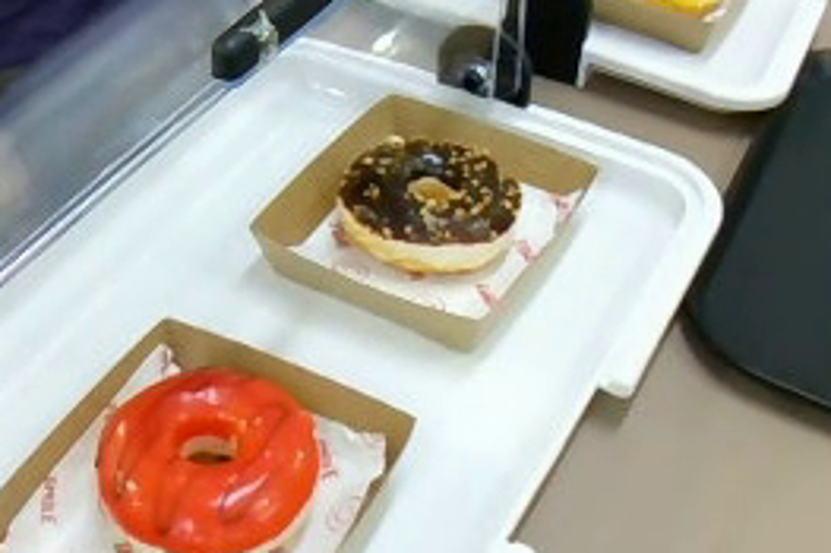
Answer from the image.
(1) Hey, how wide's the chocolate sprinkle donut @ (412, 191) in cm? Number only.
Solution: 9.2
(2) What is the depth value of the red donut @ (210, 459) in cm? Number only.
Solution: 46.7
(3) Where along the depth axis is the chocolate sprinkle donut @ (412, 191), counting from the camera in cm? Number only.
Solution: 57.8
